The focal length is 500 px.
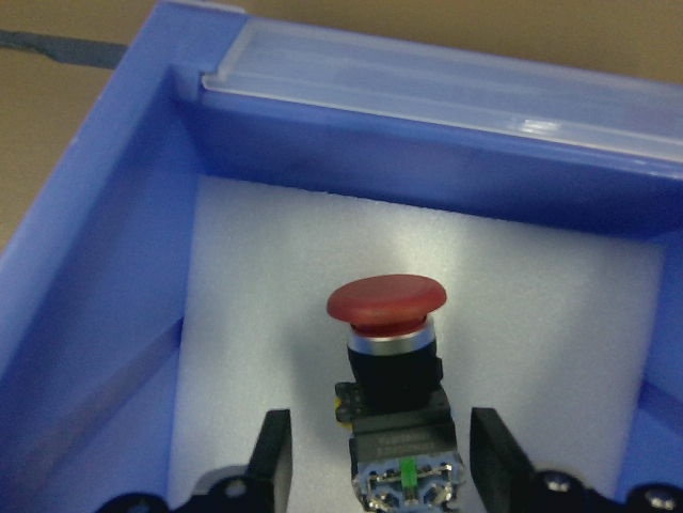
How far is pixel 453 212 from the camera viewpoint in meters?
0.183

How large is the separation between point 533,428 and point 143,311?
0.149 metres

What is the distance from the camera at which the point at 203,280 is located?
18.1 cm

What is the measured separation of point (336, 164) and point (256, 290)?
56mm

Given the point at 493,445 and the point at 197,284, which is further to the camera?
the point at 197,284

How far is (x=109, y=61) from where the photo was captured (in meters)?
0.197

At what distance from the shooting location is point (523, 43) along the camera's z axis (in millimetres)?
199

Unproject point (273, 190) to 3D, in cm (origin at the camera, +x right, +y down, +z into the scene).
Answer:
(-2.5, -2.4, 17.9)

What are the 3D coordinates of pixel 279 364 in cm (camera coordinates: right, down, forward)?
(-2.4, 4.1, 18.7)

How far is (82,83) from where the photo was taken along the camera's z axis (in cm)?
19.8

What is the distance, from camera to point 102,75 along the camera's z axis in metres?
0.198

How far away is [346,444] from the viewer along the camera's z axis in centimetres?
19.2

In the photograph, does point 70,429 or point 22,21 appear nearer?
point 70,429

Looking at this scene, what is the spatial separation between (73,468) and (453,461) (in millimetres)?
107

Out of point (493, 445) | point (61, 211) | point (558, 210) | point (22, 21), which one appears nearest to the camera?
point (61, 211)

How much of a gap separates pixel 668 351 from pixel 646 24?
130mm

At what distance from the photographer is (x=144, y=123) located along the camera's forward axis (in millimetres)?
122
